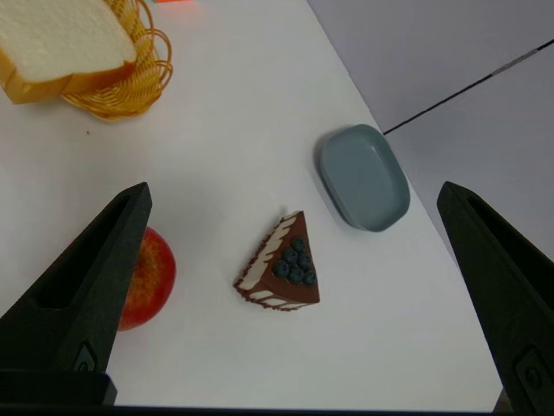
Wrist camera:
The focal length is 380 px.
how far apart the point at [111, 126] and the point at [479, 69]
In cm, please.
40.6 centimeters
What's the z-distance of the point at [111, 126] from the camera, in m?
0.331 meters
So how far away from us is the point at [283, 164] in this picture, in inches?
17.1 inches
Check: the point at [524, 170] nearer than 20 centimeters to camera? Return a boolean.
false
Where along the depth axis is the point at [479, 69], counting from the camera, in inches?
17.3 inches
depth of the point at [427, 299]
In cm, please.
51.2 centimeters
